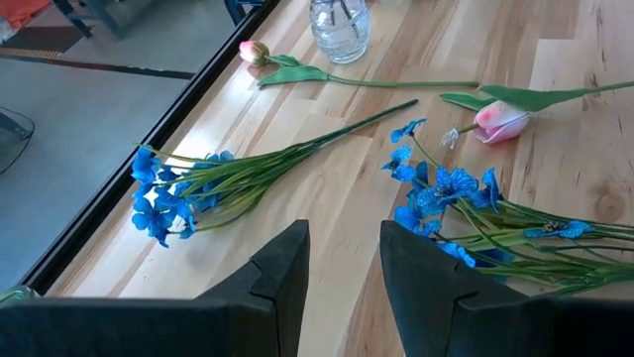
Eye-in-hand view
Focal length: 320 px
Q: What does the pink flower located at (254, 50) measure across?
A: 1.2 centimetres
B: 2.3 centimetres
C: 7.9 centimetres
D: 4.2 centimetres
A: D: 4.2 centimetres
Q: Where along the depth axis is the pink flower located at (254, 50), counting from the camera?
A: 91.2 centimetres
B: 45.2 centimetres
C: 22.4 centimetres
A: B: 45.2 centimetres
